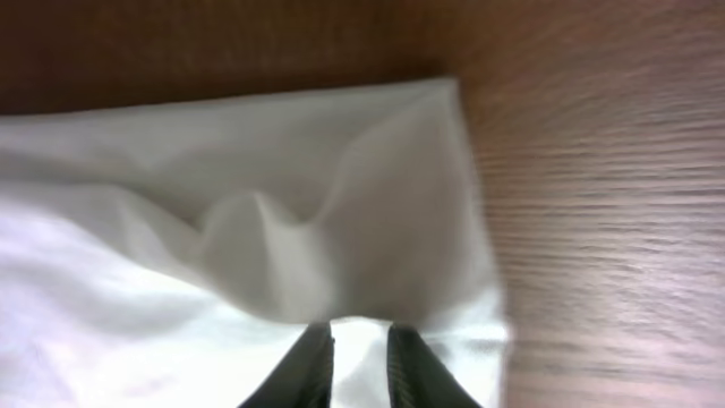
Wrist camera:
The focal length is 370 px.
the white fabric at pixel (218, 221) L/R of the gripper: left
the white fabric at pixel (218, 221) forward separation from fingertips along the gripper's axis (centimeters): 2.7
